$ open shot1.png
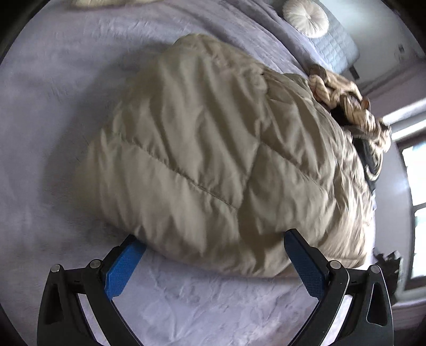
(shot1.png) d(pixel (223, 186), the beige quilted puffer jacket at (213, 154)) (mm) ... 24
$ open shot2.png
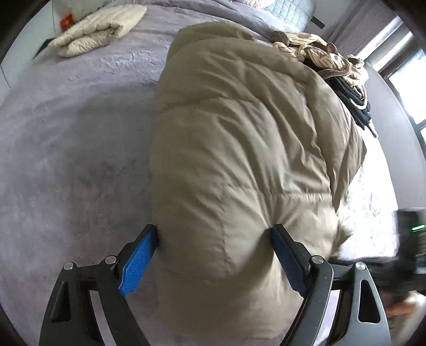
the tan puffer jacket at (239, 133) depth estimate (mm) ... 107
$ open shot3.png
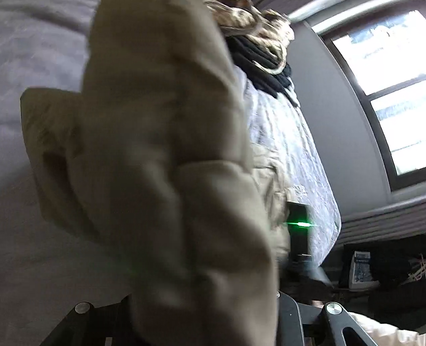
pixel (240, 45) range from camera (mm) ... 629
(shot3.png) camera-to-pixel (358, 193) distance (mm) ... 1167
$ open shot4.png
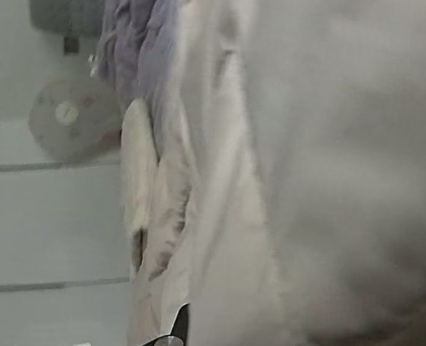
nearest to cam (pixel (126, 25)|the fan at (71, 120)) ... pixel (126, 25)
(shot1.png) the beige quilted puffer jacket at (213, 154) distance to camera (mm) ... 114
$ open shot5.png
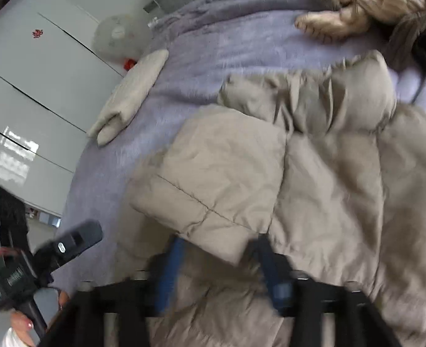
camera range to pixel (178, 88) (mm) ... 524
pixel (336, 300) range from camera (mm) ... 55
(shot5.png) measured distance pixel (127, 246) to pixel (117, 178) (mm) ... 256
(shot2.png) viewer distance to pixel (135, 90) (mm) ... 258
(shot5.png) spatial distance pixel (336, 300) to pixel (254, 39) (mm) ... 647
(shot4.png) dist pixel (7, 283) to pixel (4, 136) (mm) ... 900
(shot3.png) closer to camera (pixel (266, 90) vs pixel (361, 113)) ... pixel (266, 90)
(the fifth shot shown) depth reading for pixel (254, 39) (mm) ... 480
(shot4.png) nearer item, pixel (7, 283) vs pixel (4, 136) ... pixel (7, 283)
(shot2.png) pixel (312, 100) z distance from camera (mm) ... 134
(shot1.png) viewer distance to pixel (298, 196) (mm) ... 127
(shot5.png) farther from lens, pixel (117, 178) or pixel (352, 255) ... pixel (117, 178)
